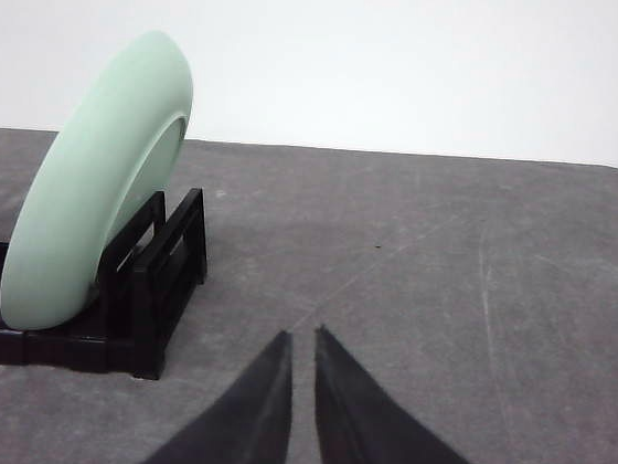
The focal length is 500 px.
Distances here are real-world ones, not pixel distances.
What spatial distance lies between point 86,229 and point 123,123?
2.12 inches

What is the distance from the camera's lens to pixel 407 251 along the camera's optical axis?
459 mm

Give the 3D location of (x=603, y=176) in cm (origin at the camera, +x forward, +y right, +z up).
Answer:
(67.5, 39.3, 7.5)

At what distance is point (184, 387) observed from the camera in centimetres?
29.7

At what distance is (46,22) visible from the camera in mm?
664

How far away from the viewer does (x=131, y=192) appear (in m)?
0.274

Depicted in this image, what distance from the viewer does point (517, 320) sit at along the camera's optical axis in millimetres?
374

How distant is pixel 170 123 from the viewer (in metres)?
0.283

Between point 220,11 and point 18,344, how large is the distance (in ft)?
1.645

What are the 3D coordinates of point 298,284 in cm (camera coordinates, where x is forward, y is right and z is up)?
(40.0, -0.8, -4.2)

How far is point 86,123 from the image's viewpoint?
22.4cm

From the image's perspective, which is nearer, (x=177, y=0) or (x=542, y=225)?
(x=542, y=225)

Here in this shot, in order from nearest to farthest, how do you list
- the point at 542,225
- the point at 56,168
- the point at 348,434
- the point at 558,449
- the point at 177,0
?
the point at 348,434 < the point at 56,168 < the point at 558,449 < the point at 542,225 < the point at 177,0

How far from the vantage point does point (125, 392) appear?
0.955ft

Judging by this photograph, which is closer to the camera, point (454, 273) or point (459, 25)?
point (454, 273)

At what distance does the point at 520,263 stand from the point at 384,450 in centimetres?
41.8

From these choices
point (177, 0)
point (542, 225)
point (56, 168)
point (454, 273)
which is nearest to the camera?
point (56, 168)

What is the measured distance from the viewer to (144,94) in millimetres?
247

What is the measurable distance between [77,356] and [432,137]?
0.559m

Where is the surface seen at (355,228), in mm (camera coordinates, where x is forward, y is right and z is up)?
(495, 47, 4)

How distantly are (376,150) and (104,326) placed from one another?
50.8 cm

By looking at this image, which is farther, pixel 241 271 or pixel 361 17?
pixel 361 17

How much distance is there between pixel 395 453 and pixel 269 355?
4.2 centimetres
